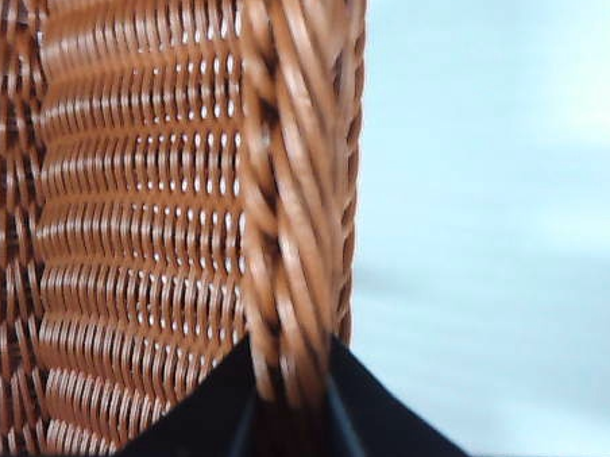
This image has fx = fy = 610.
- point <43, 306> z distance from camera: 0.262 m
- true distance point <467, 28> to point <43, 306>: 0.260 m
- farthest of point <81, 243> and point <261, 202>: Point <81, 243>
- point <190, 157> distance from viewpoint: 0.214 m
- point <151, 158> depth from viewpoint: 0.224 m
